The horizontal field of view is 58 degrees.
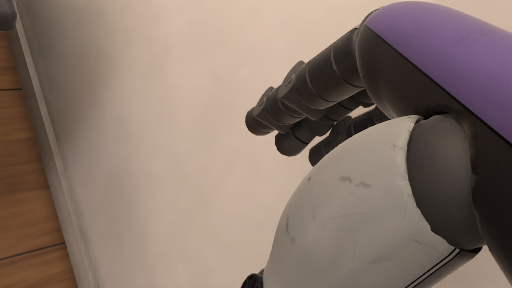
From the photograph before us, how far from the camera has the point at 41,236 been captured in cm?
105.4

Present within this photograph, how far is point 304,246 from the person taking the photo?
14.2 centimetres

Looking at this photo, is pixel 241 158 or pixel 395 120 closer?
pixel 395 120

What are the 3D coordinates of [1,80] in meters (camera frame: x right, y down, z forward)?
(-0.649, -0.162, 1.166)

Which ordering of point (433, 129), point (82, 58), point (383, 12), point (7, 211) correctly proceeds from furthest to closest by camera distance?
point (7, 211) > point (82, 58) > point (383, 12) > point (433, 129)

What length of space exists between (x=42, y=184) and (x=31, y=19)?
0.399 metres

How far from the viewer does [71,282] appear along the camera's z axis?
3.432 feet

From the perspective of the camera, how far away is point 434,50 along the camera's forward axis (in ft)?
0.477

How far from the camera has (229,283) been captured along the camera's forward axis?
0.616 m

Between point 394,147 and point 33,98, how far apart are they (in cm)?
115.9

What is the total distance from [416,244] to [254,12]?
1.404ft

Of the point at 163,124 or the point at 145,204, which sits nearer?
the point at 163,124

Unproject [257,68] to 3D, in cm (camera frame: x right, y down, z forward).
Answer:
(0.2, -8.6, 52.0)

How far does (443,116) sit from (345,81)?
106 mm

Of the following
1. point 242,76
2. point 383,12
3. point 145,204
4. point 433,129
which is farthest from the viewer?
point 145,204

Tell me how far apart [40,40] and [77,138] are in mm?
282

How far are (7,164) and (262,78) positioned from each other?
0.832 m

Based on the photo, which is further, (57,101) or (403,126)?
(57,101)

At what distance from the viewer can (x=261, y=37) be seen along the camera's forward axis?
509 millimetres

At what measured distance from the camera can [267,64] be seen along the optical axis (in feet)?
1.663

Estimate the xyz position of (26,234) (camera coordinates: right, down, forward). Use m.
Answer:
(-0.521, 0.206, 1.039)

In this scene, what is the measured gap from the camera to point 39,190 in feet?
3.600

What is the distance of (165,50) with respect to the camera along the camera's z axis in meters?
0.663
